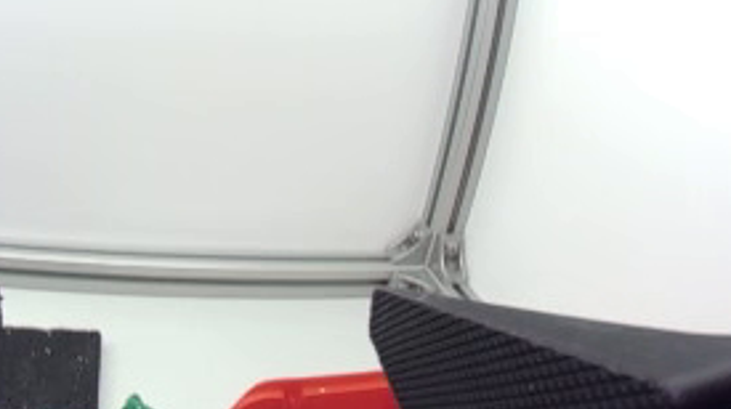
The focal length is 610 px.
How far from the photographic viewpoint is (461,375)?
9.3 cm

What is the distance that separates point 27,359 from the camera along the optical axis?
0.43m

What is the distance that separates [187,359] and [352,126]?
291 millimetres

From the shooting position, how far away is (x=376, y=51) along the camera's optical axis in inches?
23.99

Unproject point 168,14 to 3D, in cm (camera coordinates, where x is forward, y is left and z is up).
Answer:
(51.8, 17.8, 17.7)

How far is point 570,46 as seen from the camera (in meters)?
0.52

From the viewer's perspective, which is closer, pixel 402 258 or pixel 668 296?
pixel 668 296

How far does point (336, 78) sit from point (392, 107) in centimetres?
7.3

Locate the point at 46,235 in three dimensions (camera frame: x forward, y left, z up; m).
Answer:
(0.565, 0.327, -0.037)

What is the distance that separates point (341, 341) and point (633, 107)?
0.35 meters

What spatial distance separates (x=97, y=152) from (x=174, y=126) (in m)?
0.08

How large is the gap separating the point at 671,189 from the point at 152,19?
1.541 feet

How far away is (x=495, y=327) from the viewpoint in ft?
0.28

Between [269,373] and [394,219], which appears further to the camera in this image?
[394,219]

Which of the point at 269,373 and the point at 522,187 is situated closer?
the point at 269,373

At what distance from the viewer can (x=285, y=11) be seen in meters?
0.56

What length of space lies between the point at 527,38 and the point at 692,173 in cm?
24.4

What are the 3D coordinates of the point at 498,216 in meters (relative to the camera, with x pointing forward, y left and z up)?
(0.635, -0.143, -0.014)

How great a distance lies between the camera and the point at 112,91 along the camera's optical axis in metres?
0.53

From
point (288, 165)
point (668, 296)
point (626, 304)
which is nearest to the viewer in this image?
point (668, 296)

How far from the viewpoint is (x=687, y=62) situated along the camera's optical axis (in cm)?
39.8

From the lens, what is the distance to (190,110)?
565 mm

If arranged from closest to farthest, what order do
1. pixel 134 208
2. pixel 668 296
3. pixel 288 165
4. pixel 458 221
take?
pixel 668 296 < pixel 134 208 < pixel 288 165 < pixel 458 221
